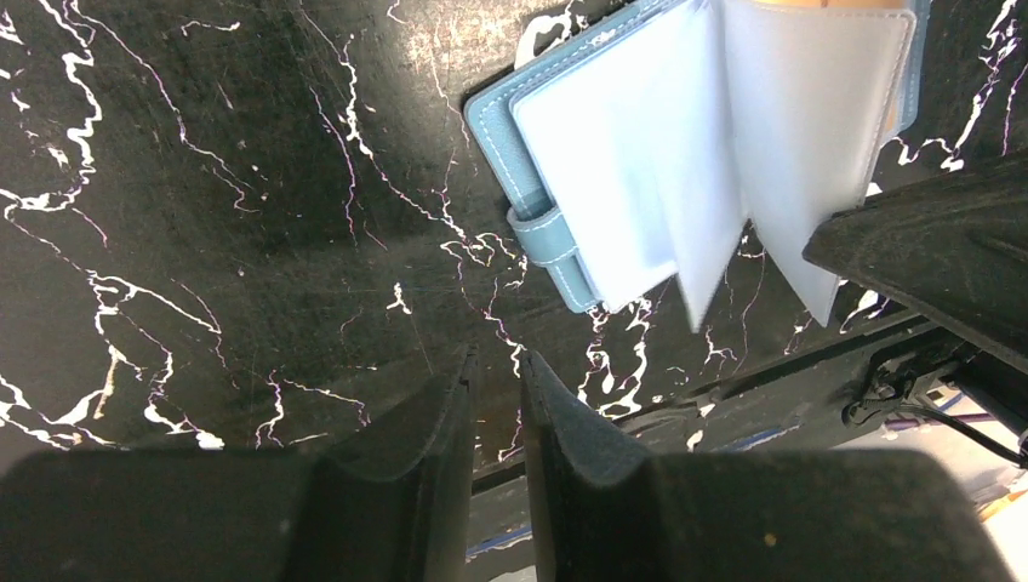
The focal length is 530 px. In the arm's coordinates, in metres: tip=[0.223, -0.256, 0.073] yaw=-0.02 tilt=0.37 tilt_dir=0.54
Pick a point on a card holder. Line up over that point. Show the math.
Card holder: at (690, 79)
Going straight down, the gripper lands at: (450, 254)
Offset right in the picture ~ 0.079 m
Offset up in the picture ~ 0.057 m
Picture right, in the arm's axes = (cos(yaw), sin(yaw)) = (cos(-0.02), sin(-0.02)) = (1.000, -0.020)
Picture up, in the arm's axes = (-sin(yaw), cos(yaw)) = (0.020, 1.000)
Move = offset right * picture right + offset up * picture up = 0.079 * (1.000, -0.020) + 0.057 * (0.020, 1.000) = (0.080, 0.055) m
New position = tip + move = (0.223, -0.256) + (0.080, 0.055) = (0.303, -0.201) m
Length of the move = sqrt(0.080**2 + 0.055**2) = 0.097 m
Already lined up (within 0.02 m)? 0.097 >= 0.02, so no
